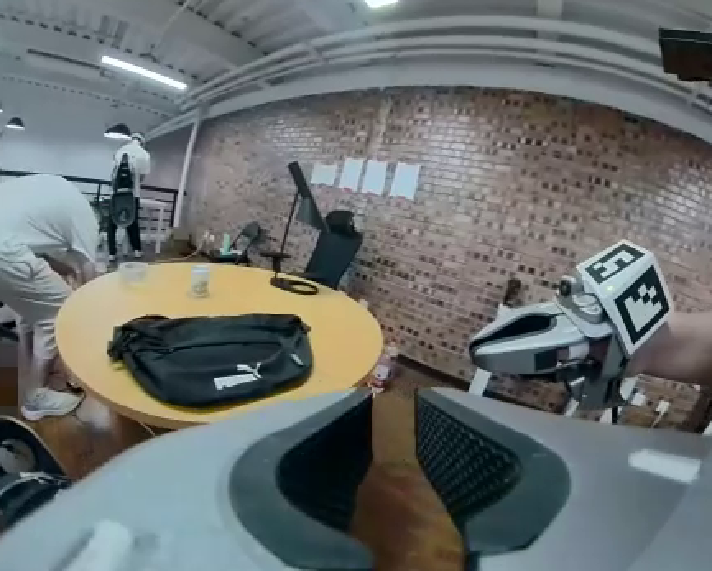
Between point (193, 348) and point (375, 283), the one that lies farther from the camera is point (375, 283).
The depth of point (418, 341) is 1.97 meters.
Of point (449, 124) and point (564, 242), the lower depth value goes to point (564, 242).
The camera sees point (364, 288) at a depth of 2.20 meters.
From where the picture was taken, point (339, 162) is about 2.21 meters away.
